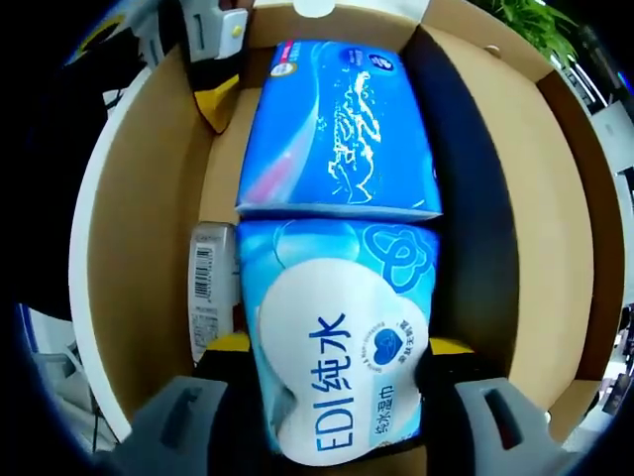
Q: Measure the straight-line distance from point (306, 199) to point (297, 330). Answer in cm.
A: 5 centimetres
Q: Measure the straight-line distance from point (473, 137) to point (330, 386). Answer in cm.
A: 12 centimetres
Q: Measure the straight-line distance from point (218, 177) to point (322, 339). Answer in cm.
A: 13 centimetres
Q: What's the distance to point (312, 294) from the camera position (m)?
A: 0.07 metres
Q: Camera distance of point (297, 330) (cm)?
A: 7 centimetres
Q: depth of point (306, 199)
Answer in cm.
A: 8 centimetres
